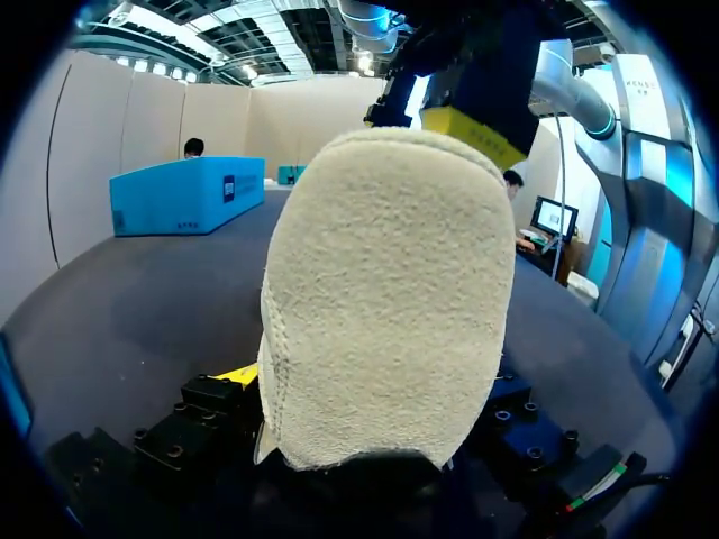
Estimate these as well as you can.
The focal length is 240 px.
does point <227, 289> exceed 93 mm in distance from the camera
yes
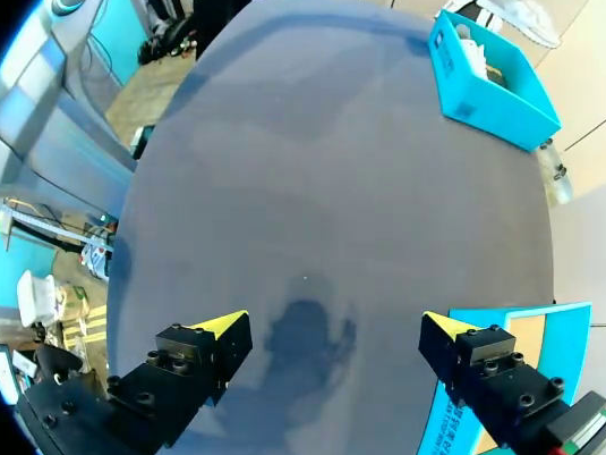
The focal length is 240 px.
does point <245, 306> exceed 200 mm in distance from the camera
yes
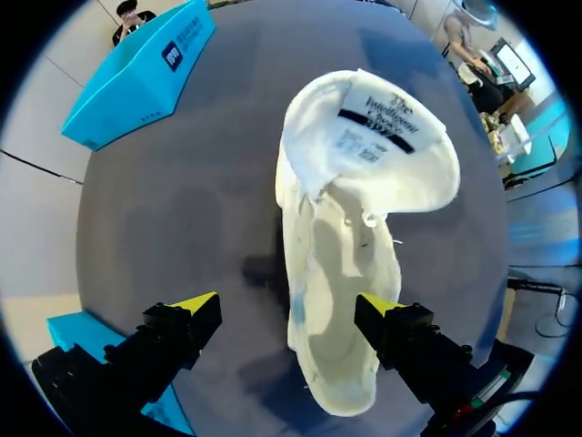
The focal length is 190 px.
does point <361, 152> exceed 200 mm in distance from the camera
no
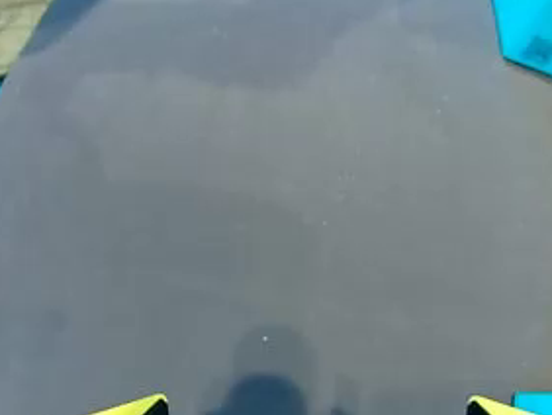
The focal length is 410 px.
does point <243, 46> exceed 200 mm in distance from the camera
yes
